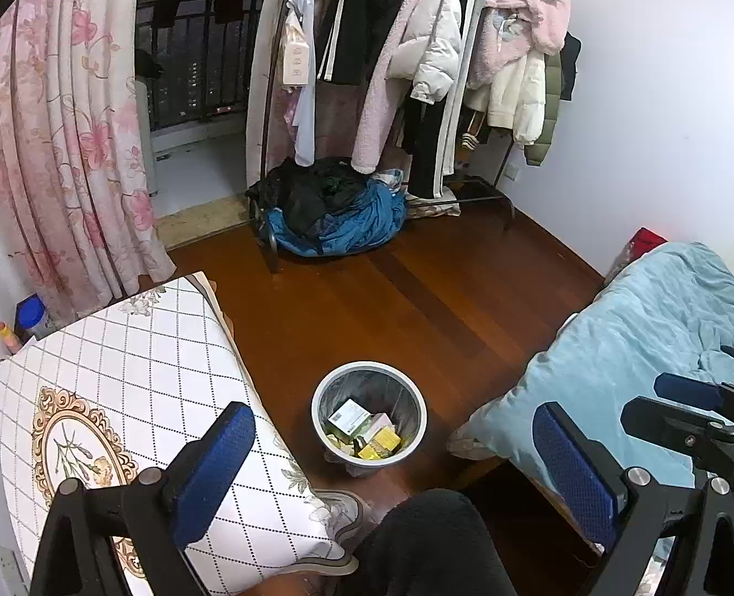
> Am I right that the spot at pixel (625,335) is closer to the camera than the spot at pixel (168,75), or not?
Yes
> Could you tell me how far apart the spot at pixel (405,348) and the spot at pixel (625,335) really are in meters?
0.73 m
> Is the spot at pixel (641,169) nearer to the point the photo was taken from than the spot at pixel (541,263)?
Yes
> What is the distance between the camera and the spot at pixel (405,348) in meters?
1.15 m
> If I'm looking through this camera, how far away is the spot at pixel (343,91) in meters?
1.24 m
